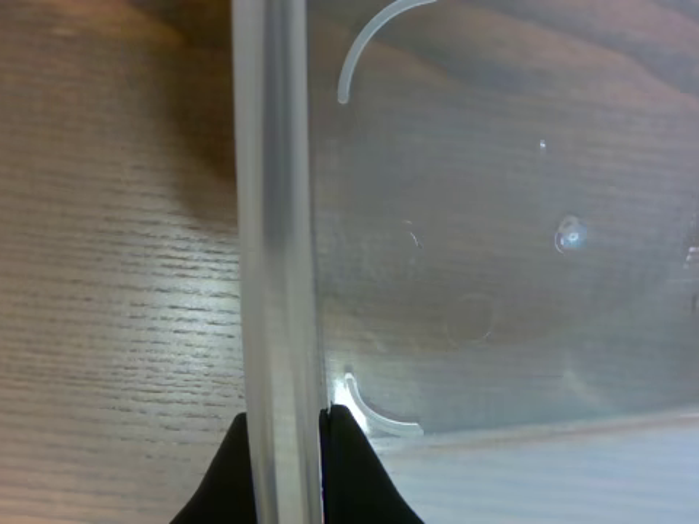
From the surface at (482, 237) to the surface at (35, 469) it is one hundred seventy-seven millimetres.
The distance from the camera to the surface at (35, 469) is one hundred sixty millimetres.
As far as I can tell, the surface at (393, 45) is one hundred thirty-four millimetres from the camera.
The camera sees the surface at (449, 358) at a depth of one hundred seventy millimetres.
The real-world distance between the surface at (58, 422) and the surface at (568, 236) is approximately one hundred eighty-five millimetres.
Relative to the camera, the surface at (58, 422) sits at a depth of one hundred fifty-six millimetres.
The depth at the surface at (542, 361) is one hundred seventy-seven millimetres.
